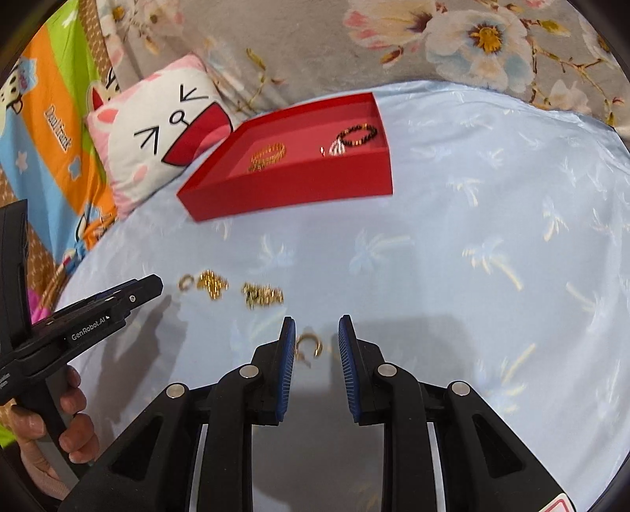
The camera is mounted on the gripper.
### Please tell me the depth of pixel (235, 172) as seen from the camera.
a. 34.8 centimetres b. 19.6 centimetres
a.

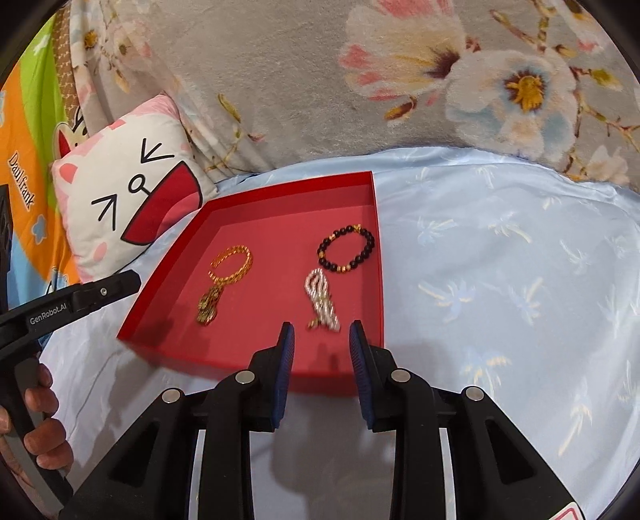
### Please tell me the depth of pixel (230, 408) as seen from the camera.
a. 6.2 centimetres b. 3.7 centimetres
a.

